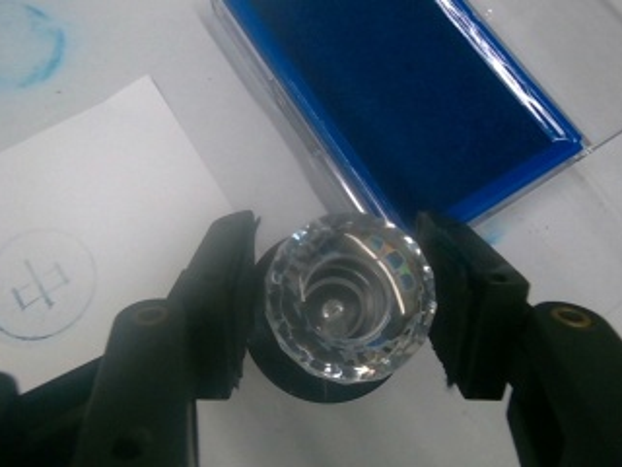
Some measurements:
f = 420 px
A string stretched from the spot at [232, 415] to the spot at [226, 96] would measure 12.0 cm.
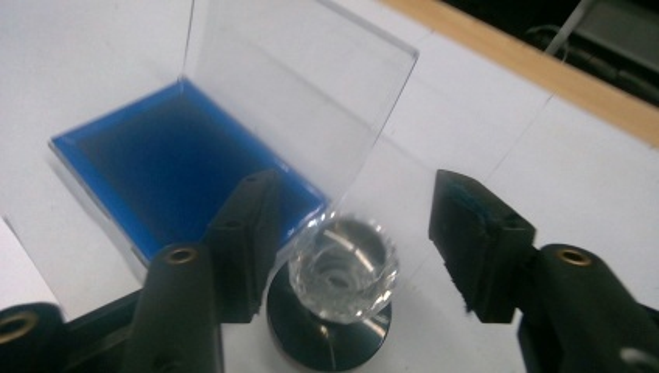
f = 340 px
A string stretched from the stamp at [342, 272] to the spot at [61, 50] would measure 28.0 cm.
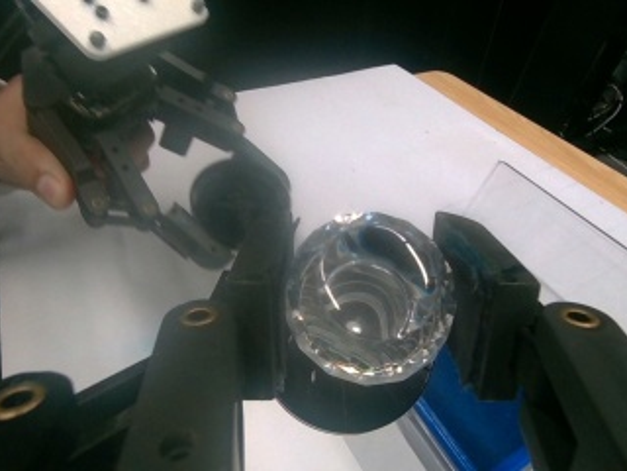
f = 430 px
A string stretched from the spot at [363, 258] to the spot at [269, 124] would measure 40.0 cm.
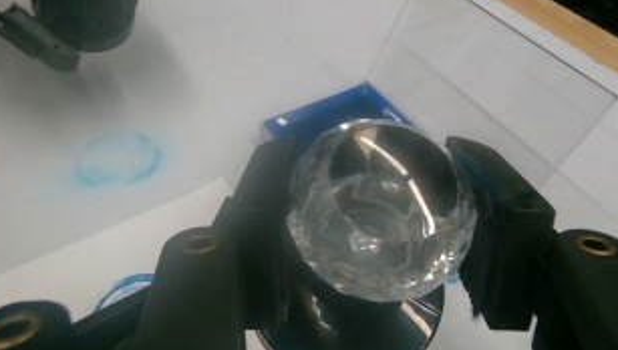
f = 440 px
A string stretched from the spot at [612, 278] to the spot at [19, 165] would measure 29.9 cm.
